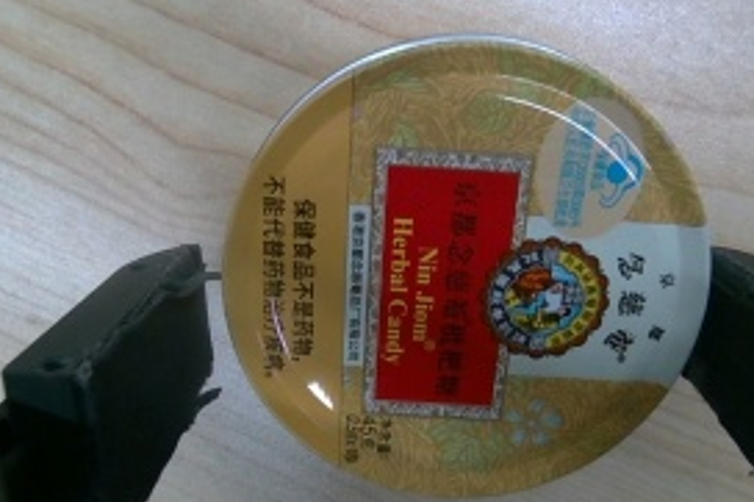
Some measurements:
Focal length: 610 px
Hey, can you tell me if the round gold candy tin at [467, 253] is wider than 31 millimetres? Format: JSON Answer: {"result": true}
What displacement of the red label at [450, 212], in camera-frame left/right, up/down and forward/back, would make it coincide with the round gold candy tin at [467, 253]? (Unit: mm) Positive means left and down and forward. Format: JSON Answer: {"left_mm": -2, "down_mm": 6, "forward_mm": 2}
